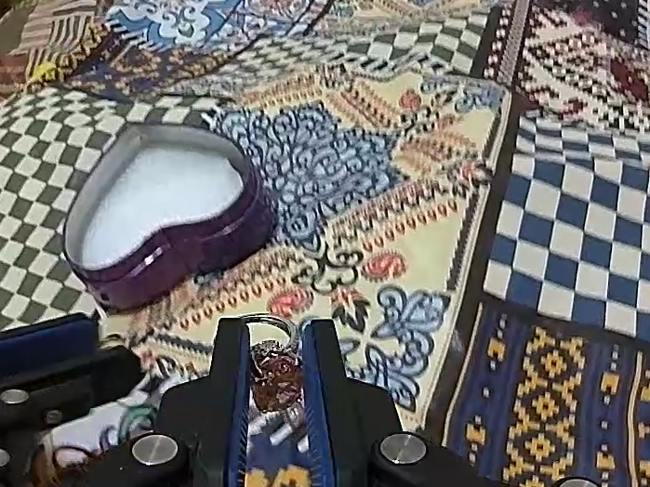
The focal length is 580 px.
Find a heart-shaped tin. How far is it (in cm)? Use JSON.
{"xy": [182, 253], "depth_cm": 26.3}
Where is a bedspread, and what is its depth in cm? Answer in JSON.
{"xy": [610, 178], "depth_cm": 23.0}
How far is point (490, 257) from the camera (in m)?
0.218
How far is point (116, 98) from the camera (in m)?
0.404
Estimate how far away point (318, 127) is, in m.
0.319
